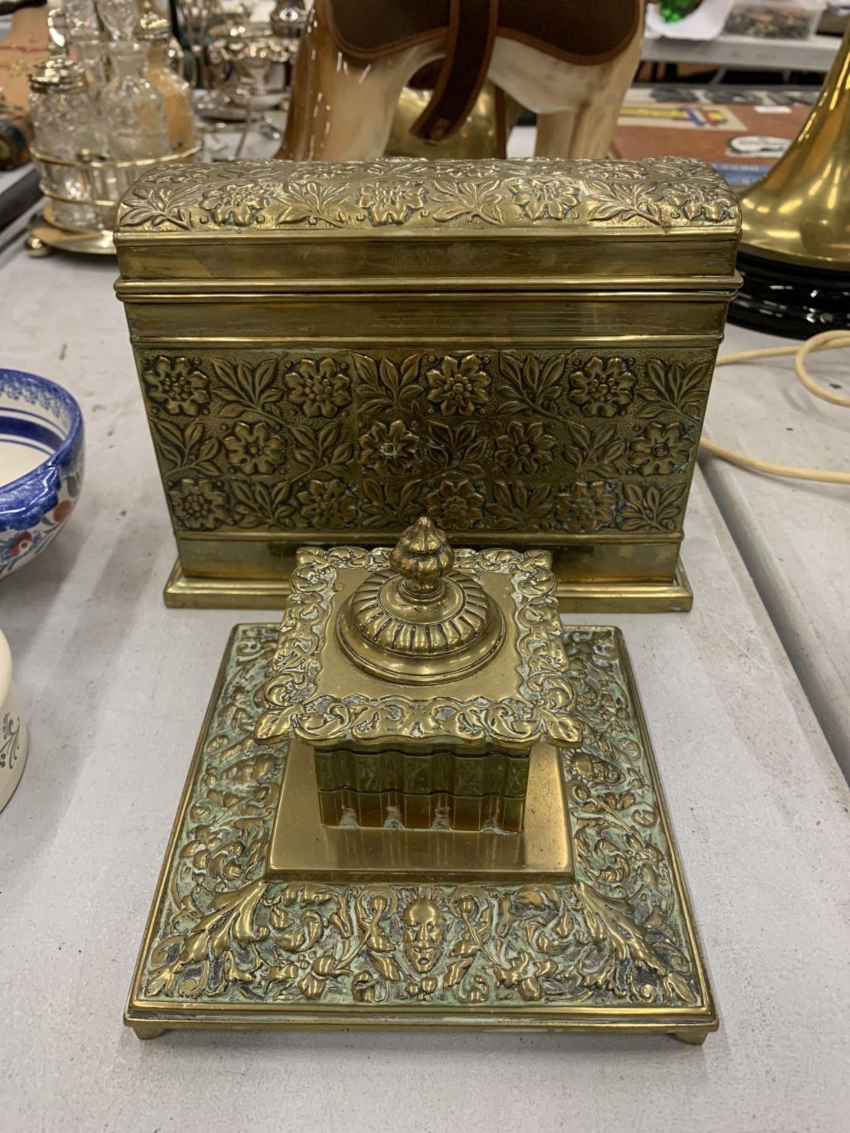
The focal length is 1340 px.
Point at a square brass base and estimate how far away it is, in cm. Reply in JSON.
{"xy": [424, 920], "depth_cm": 45.4}
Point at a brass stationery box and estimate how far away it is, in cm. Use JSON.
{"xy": [428, 362], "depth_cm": 53.1}
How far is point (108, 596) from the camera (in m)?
0.607
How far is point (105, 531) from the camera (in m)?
0.648
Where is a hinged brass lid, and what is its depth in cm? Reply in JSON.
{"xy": [428, 226], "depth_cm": 50.4}
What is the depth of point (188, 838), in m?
0.480
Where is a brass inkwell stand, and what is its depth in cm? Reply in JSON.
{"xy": [424, 817], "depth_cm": 46.7}
